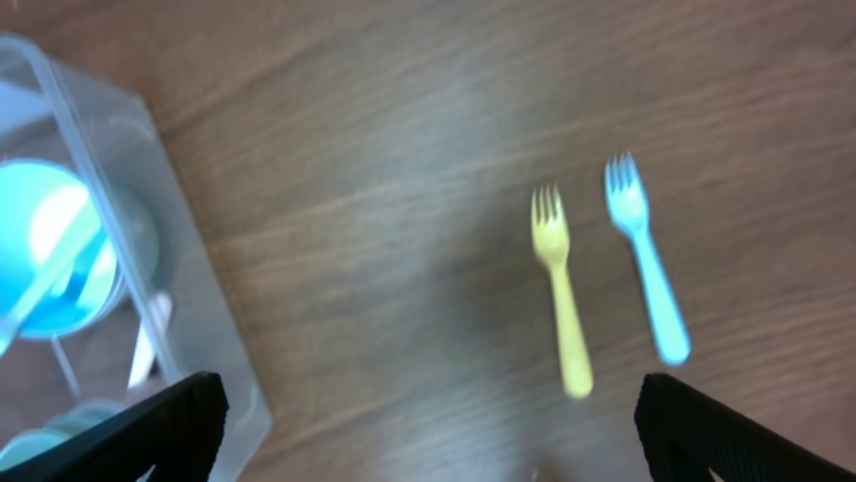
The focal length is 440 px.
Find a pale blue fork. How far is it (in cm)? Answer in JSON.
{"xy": [625, 192], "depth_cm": 31.2}
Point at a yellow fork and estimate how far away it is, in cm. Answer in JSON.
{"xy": [551, 238], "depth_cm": 31.9}
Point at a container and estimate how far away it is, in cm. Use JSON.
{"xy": [75, 122], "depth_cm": 25.3}
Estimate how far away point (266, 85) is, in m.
0.34
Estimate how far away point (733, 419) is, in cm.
6.9
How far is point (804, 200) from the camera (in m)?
0.31
